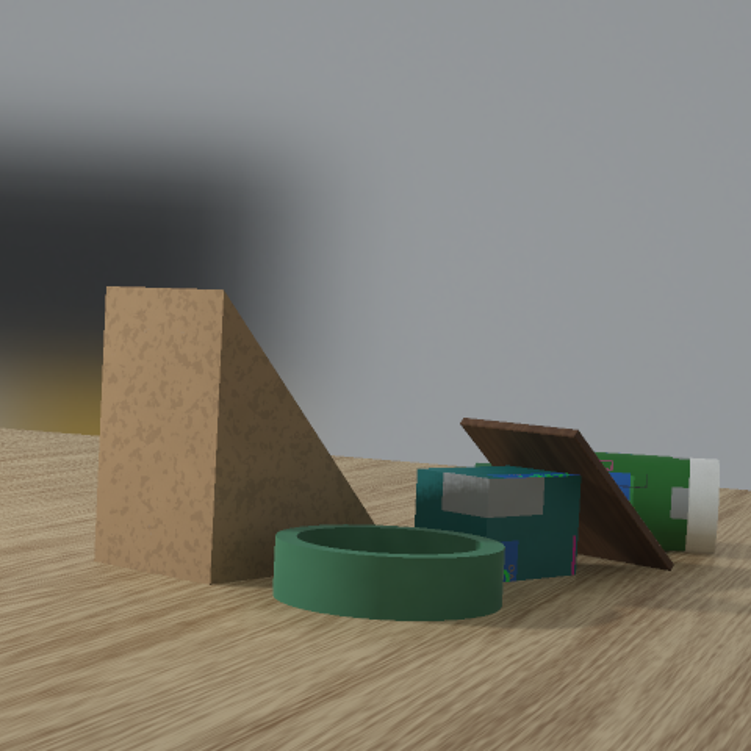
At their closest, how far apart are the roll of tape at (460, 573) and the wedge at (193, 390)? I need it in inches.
0.7 inches

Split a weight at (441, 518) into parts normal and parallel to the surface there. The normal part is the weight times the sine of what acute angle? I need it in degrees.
0°

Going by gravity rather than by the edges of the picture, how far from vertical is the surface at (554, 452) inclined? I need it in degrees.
49°

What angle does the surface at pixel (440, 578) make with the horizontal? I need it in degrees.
90°

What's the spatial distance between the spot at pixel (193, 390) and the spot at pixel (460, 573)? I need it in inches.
5.5 inches

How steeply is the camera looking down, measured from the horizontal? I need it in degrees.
2°

